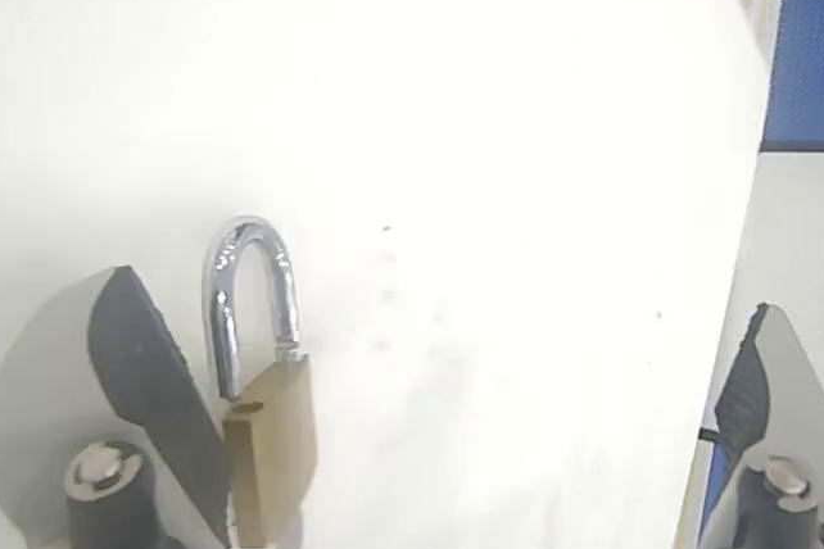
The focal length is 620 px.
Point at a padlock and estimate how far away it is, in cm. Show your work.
Pixel: (268, 429)
Edges: (217, 388), (310, 375)
Size in pixels = sqrt((310 - 217)**2 + (388 - 375)**2) = 94 px
Physical size ~ 2.4 cm
Distance = focal length * physical size / size in pixels = 620 * 2.4 / 94 = 15.8 cm
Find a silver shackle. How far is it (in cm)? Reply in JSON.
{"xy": [227, 249], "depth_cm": 15.1}
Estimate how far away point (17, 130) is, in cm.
11.4
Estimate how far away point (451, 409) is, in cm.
25.4
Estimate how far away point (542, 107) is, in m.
0.274
